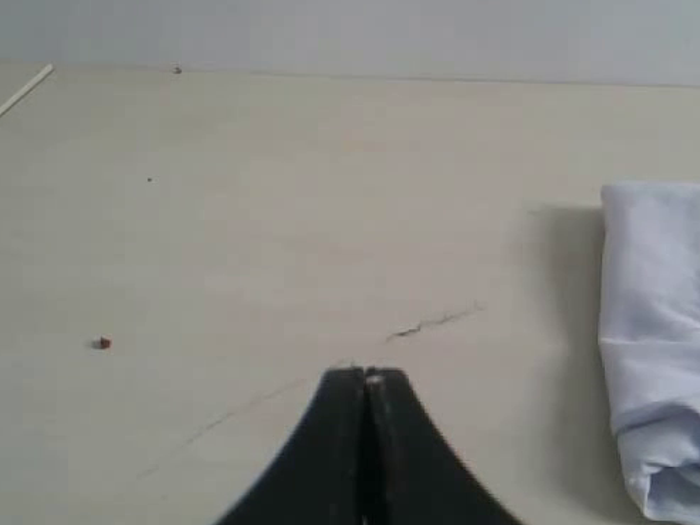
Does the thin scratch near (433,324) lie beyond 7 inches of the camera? Yes
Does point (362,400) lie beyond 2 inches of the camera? Yes
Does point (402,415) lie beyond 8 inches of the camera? No
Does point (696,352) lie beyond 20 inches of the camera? No
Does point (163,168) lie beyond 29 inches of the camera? No
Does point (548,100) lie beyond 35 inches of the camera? No
